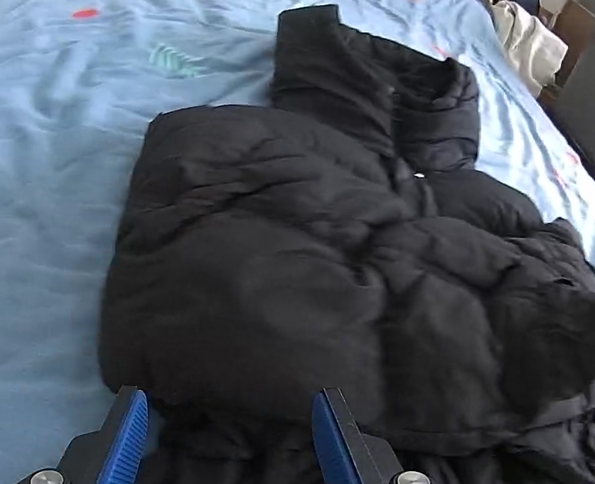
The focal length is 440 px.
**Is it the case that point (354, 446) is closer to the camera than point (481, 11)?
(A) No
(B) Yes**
B

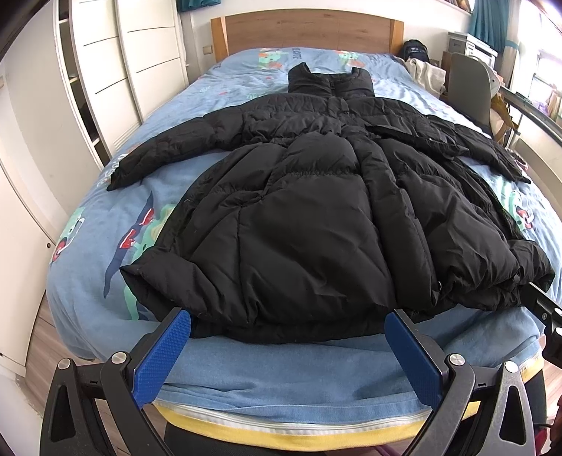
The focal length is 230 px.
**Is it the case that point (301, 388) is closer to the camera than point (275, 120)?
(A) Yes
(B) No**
A

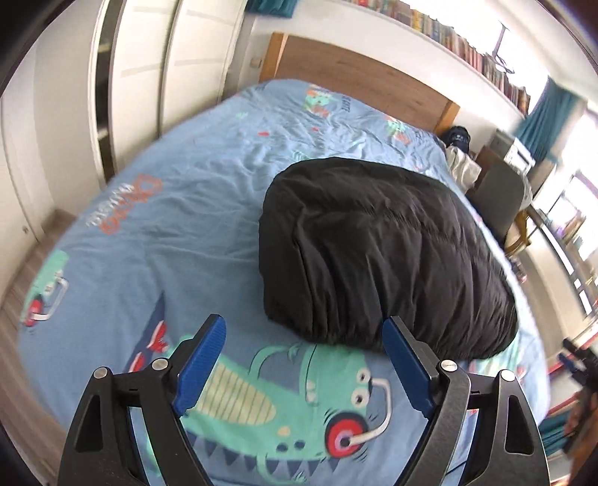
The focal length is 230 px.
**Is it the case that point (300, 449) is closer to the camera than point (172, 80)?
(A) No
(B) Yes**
B

